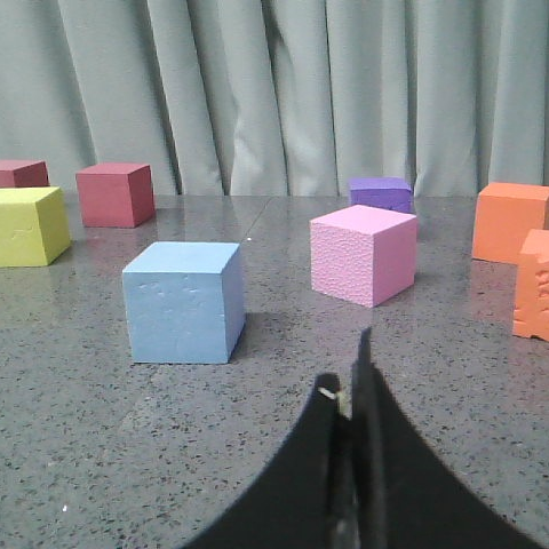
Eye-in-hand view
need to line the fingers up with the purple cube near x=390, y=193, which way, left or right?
right
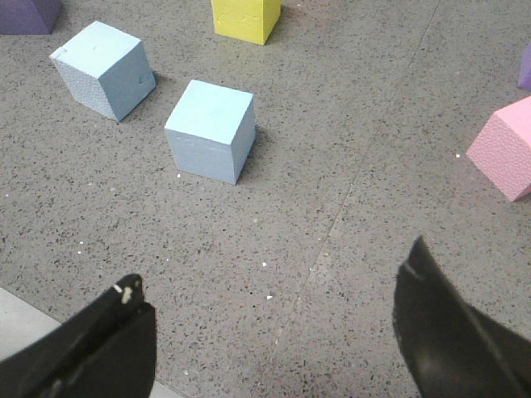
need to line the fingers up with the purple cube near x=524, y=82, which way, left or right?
right
